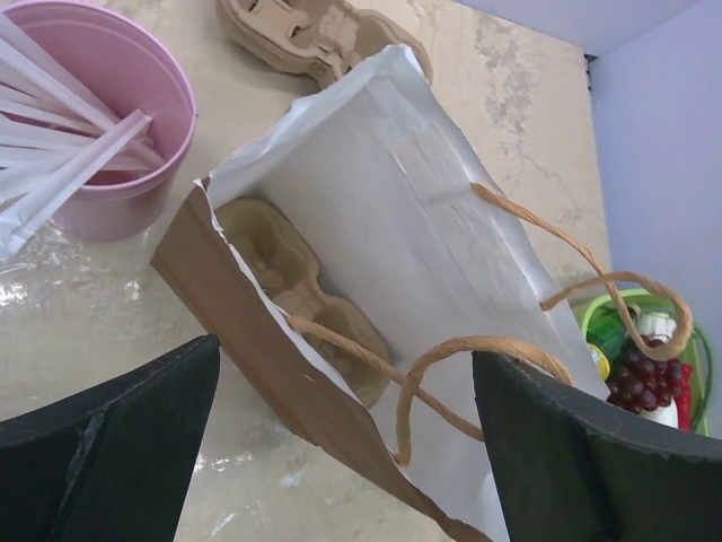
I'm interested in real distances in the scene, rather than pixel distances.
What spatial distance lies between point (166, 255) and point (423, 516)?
1.288ft

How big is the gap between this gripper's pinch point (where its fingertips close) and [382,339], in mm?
260

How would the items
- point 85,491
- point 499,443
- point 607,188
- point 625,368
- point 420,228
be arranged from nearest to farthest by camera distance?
1. point 85,491
2. point 499,443
3. point 420,228
4. point 625,368
5. point 607,188

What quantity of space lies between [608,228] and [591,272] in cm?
13.2

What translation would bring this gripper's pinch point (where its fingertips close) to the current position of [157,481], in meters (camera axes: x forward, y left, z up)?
(-0.046, 0.041, -0.024)

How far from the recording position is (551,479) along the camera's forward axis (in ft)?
0.28

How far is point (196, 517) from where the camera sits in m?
0.37

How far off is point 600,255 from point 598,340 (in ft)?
0.57

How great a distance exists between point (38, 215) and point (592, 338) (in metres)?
0.61

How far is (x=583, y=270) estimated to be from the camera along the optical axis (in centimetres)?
67.3

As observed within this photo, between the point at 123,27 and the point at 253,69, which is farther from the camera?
the point at 253,69

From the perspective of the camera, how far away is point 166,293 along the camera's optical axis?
1.245 ft

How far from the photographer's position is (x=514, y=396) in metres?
0.10

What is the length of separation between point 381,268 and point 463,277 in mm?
80

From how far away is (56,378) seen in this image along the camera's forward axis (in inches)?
13.18

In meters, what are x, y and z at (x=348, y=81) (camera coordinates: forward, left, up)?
(0.193, 0.009, 0.085)

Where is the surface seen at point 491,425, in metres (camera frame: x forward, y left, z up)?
(0.123, -0.035, -0.042)

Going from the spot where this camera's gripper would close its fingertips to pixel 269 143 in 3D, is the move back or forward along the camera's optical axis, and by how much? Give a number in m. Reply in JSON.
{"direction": "forward", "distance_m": 0.023}

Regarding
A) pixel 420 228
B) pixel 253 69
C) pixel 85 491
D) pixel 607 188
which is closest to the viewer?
pixel 85 491

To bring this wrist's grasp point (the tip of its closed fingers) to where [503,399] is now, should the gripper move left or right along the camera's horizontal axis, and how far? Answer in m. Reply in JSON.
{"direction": "right", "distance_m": 0.043}

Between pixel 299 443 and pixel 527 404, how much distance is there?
1.208ft

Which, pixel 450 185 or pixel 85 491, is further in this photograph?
pixel 450 185

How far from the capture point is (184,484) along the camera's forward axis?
119 millimetres

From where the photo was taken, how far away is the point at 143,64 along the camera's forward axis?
27.6 cm

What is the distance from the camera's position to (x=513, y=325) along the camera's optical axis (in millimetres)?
259

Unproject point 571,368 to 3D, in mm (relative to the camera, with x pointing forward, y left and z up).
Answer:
(242, -113, -52)

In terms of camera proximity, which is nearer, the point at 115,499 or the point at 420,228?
the point at 115,499
